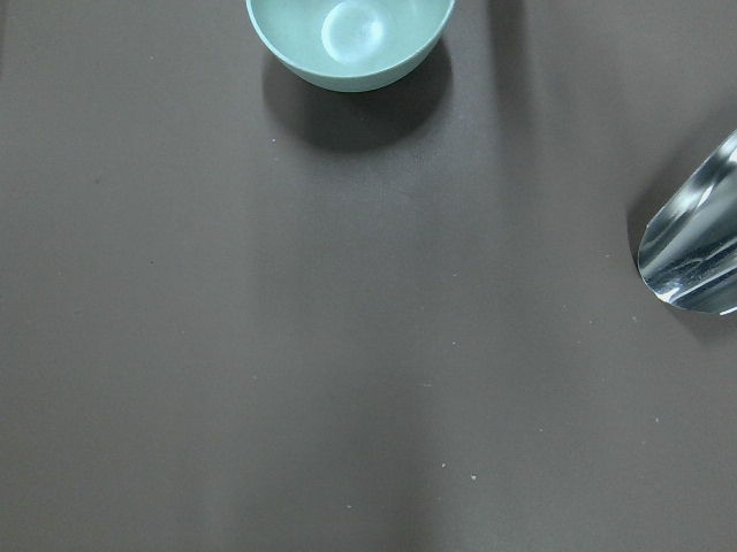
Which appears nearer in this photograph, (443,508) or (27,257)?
(443,508)

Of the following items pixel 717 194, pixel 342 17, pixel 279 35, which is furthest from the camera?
pixel 342 17

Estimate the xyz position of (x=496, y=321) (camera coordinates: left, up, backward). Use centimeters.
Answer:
(-8.3, -3.1, -34.7)

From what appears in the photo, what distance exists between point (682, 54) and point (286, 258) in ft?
1.012

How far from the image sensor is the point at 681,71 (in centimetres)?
36.6

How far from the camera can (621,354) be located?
33.7 centimetres

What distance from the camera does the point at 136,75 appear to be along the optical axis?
397 mm

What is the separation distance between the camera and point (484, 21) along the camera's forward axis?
38.4 cm

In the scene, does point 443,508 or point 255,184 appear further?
point 255,184

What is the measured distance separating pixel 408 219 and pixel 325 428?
149 millimetres

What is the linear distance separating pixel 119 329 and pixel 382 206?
20.0 centimetres

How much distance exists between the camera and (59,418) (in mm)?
357

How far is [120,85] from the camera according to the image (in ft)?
1.302

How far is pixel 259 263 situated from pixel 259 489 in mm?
147

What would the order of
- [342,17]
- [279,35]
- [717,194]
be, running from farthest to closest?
[342,17]
[279,35]
[717,194]

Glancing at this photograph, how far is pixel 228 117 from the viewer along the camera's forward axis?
386 millimetres

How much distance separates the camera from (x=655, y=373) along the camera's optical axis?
33.4 cm

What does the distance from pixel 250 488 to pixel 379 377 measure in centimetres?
10.8

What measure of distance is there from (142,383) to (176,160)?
0.519ft

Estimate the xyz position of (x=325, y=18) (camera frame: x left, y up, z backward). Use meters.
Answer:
(0.032, 0.186, -0.387)

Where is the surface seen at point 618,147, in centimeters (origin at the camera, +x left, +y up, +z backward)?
(-16.8, 8.6, -36.0)

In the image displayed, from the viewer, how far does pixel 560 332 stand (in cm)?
34.2

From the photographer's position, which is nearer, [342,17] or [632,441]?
[632,441]
